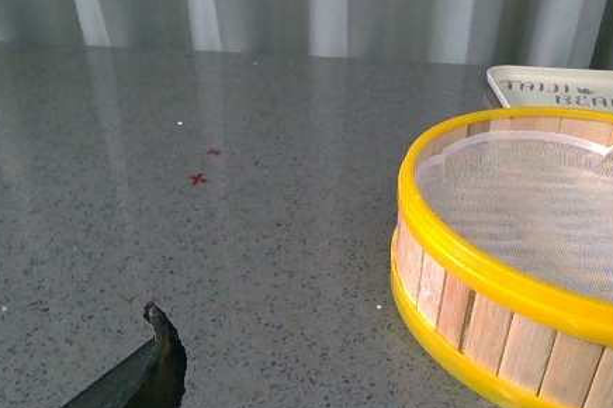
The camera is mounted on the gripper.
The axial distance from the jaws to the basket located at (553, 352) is 0.09 m.
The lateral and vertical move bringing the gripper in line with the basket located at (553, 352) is 0.06 m to the right and 0.08 m down.
